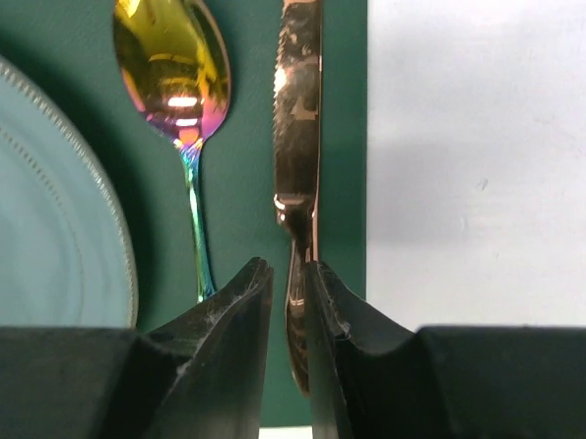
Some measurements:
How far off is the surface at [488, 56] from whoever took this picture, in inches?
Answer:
6.2 in
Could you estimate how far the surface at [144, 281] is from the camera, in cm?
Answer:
19.5 cm
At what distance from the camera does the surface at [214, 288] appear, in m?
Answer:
0.196 m
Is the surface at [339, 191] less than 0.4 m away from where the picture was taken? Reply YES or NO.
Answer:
YES
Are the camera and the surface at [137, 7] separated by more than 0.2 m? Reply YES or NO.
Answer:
NO
